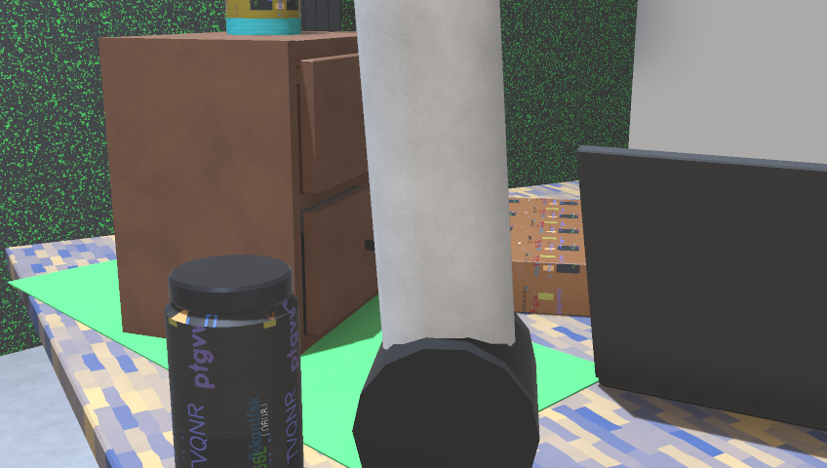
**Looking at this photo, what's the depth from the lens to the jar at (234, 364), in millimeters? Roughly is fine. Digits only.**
470

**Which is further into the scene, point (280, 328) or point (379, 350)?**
point (280, 328)

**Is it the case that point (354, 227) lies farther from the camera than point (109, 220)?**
no

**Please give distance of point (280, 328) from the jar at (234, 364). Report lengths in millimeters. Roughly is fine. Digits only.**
31

